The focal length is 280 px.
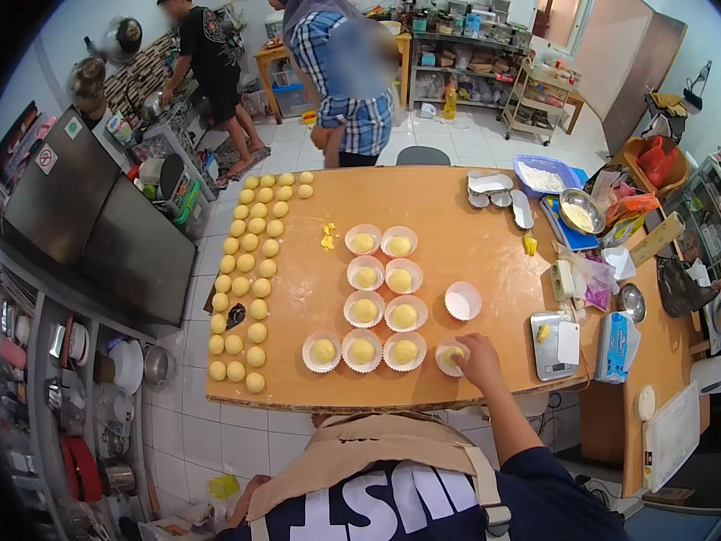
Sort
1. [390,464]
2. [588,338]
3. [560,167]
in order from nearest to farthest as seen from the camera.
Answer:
1. [390,464]
2. [588,338]
3. [560,167]

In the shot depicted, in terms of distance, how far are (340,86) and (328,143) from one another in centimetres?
28.0

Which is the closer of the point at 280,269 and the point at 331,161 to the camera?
the point at 280,269

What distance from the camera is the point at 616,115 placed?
5.519ft

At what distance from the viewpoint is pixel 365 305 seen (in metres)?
0.652

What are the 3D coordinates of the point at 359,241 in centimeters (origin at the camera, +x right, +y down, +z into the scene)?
(-0.4, -7.7, 73.6)

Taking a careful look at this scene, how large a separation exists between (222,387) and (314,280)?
37.3cm

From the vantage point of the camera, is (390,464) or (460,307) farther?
(460,307)

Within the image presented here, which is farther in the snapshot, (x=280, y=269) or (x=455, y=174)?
(x=455, y=174)

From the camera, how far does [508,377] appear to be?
54.6cm

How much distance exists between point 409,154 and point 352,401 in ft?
3.637

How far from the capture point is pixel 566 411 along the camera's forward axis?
1.016 m

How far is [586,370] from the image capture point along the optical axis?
0.517m

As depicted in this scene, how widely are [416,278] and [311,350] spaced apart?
1.014 ft

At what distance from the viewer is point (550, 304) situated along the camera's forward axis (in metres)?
0.617

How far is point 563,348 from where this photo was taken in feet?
1.786

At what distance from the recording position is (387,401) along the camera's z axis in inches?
22.48

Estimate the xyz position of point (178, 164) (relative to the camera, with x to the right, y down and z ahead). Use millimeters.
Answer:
(-1123, -643, 1333)

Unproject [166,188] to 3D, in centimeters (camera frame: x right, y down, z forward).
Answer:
(-115.2, -48.3, 128.6)

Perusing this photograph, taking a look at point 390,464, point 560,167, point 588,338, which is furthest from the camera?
point 560,167

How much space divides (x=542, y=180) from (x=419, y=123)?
1613 mm

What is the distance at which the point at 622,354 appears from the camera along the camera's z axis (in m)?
0.439

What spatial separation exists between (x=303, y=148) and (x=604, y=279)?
2.096m
